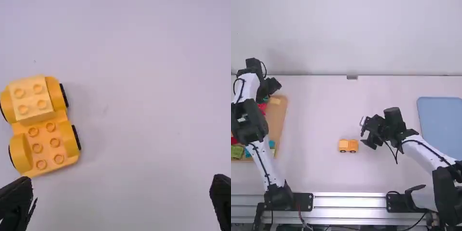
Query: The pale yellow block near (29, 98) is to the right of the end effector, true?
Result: nope
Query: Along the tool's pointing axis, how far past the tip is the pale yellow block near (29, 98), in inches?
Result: ~3.5 in
